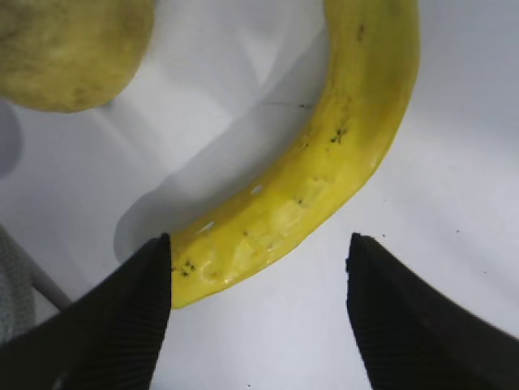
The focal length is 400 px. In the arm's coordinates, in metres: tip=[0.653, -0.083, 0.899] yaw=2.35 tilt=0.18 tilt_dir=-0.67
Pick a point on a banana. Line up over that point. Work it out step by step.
Banana: pixel (324, 162)
Spot straight below the gripper: (275, 194)
Error right in the picture ≈ 0.018 m
Error up in the picture ≈ 0.016 m
Picture right, in the arm's axes = (cos(yaw), sin(yaw)) = (cos(2.35), sin(2.35)) = (-0.703, 0.711)
Picture up, in the arm's axes = (-sin(yaw), cos(yaw)) = (-0.711, -0.703)
Move = error right × picture right + error up × picture up = 0.018 × (-0.703, 0.711) + 0.016 × (-0.711, -0.703) = (-0.024, 0.002) m
Goal = tip + move = (0.653, -0.083) + (-0.024, 0.002) = (0.629, -0.081) m
Length of the move = √((-0.024)² + 0.002²) = 0.024 m
Already lined up (within 0.02 m)? 0.024 ≥ 0.02, so no
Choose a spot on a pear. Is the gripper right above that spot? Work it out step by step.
Pear: pixel (74, 49)
Spot straight below the gripper: (275, 194)
Error right in the picture ≈ -0.066 m
Error up in the picture ≈ 0.057 m
Picture right, in the arm's axes = (cos(yaw), sin(yaw)) = (cos(2.35), sin(2.35)) = (-0.703, 0.711)
Picture up, in the arm's axes = (-sin(yaw), cos(yaw)) = (-0.711, -0.703)
Move = error right × picture right + error up × picture up = -0.066 × (-0.703, 0.711) + 0.057 × (-0.711, -0.703) = (0.006, -0.087) m
Goal = tip + move = (0.653, -0.083) + (0.006, -0.087) = (0.659, -0.170) m
Length of the move = √(0.006² + (-0.087)²) = 0.087 m
Lined up (within 0.02 m)? 0.087 ≥ 0.02, so no
